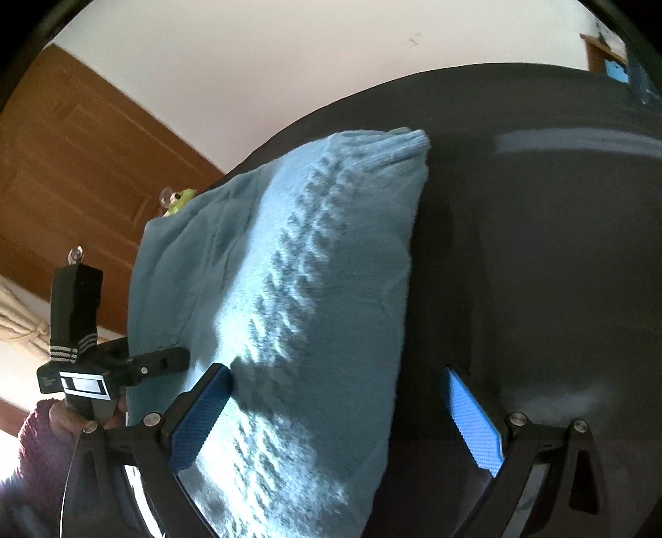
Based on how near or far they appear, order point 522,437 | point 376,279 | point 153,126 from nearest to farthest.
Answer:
point 522,437, point 376,279, point 153,126

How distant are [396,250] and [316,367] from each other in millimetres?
66

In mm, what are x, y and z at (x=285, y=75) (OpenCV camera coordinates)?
(-210, -961, 834)

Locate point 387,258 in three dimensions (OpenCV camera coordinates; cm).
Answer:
(2.6, -1.5, 11.9)

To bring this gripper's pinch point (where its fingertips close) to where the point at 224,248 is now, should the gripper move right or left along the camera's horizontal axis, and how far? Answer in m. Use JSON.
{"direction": "left", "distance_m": 0.086}

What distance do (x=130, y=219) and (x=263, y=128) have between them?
793 millimetres

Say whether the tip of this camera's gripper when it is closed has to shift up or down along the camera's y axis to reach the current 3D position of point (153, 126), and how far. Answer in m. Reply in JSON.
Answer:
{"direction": "up", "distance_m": 0.889}

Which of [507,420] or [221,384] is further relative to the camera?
[221,384]

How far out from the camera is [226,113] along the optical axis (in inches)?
38.65

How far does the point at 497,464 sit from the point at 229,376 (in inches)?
4.42

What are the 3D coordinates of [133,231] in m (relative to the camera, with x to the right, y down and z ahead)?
(-0.870, -0.254, 0.848)

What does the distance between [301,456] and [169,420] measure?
5.2cm

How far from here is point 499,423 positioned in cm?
6.1

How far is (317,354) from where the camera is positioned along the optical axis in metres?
0.100

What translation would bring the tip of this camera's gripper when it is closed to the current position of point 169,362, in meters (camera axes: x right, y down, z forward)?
(-0.118, 0.016, 0.023)

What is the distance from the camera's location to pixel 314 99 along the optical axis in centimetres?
96.2

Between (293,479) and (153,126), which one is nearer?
(293,479)

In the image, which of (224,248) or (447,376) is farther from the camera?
(224,248)

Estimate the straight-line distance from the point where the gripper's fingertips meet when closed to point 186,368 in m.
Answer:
0.112

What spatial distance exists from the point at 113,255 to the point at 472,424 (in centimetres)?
118.9

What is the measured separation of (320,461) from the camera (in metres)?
0.085

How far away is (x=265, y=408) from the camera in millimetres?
95

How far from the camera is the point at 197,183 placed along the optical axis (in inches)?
45.93

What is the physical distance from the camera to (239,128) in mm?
1081

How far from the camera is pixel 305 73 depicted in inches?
32.65

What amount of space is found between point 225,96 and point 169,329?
126.0 cm

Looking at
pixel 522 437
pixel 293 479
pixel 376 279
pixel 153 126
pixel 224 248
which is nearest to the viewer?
pixel 522 437
